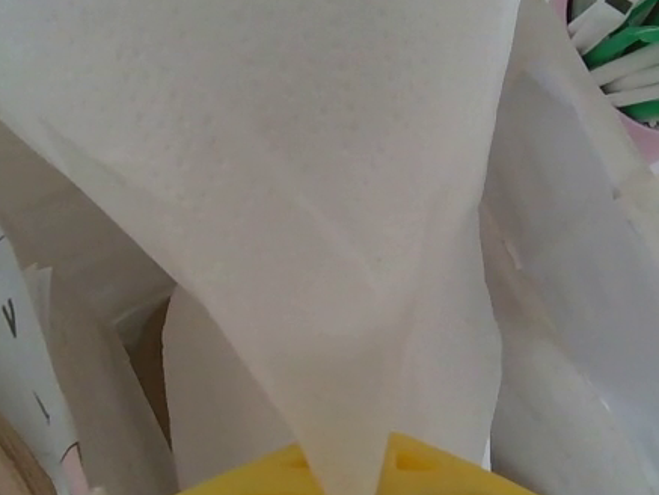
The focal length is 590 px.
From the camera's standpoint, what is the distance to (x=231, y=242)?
6.4cm

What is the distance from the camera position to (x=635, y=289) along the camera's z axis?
12.5 centimetres

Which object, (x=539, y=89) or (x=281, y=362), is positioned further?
(x=539, y=89)

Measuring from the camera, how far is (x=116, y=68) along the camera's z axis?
0.214 feet

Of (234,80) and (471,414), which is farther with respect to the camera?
(471,414)

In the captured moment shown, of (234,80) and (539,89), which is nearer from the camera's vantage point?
(234,80)

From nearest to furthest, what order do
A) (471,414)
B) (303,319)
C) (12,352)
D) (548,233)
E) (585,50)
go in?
(303,319)
(471,414)
(548,233)
(585,50)
(12,352)

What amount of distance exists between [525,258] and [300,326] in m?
0.11

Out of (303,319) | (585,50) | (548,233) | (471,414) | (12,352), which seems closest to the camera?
(303,319)

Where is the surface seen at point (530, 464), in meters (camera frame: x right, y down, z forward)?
(0.069, 0.074, 0.196)

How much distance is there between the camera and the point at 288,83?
0.07m

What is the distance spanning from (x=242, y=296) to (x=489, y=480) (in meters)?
0.04

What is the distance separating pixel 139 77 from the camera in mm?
65

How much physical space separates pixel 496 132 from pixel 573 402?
7.9cm

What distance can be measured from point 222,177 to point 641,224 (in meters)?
0.09

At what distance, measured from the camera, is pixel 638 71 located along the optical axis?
24.3 centimetres

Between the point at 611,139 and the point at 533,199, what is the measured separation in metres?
0.03

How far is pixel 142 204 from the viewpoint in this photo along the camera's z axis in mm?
65

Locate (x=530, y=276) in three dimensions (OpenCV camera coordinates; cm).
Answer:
(5.4, 0.8, 15.7)

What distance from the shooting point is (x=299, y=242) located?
6.4cm

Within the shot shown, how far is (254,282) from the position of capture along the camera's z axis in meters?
0.06

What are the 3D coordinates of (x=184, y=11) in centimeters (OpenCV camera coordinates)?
(-1.5, -2.5, 6.5)

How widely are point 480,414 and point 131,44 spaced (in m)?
0.10
